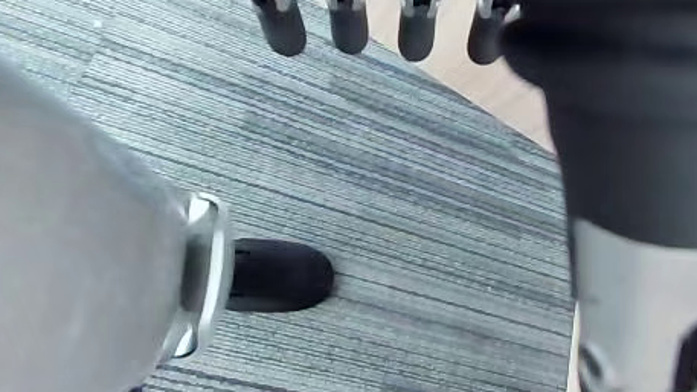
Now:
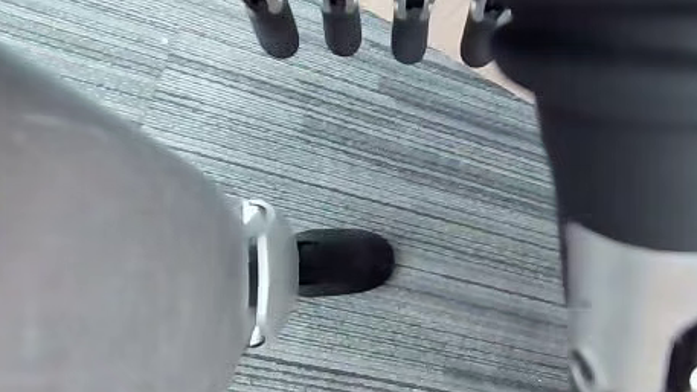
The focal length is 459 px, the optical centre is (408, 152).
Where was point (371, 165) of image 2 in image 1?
[316, 167]
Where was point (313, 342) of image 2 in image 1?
[240, 354]
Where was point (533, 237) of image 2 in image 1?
[484, 249]
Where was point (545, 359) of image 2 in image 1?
[490, 376]
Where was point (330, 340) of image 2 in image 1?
[259, 353]
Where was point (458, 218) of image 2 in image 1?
[406, 226]
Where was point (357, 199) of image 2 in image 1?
[299, 201]
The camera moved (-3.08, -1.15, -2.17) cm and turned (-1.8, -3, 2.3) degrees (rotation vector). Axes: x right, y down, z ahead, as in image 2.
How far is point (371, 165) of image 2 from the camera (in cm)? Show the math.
Same point in image 1: (316, 167)
Lens distortion: small
With the camera's turn undone = (316, 167) rotated by (1.8, 3, -2.3) degrees = (341, 156)
Shift in x = 341 - 371 = -30 px
Pixels from centre = 341 - 408 = -67 px
Depth = (focal length × move right - pixels from centre × move ahead) / shift = (459 × (-3.08) - (-67) × (-2.17)) / (-30) = (-1413.72 - 145.39) / (-30) = -1559.11 / (-30) = 52.0 cm
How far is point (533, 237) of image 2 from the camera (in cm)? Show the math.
Same point in image 1: (484, 249)
Lens distortion: small
With the camera's turn undone = (484, 249) rotated by (1.8, 3, -2.3) degrees = (512, 231)
Shift in x = 512 - 533 = -21 px
Pixels from centre = 512 - 408 = 104 px
Depth = (focal length × move right - pixels from centre × move ahead) / shift = (459 × (-3.08) - 104 × (-2.17)) / (-21) = (-1413.72 - (-225.68)) / (-21) = -1188.04 / (-21) = 56.6 cm
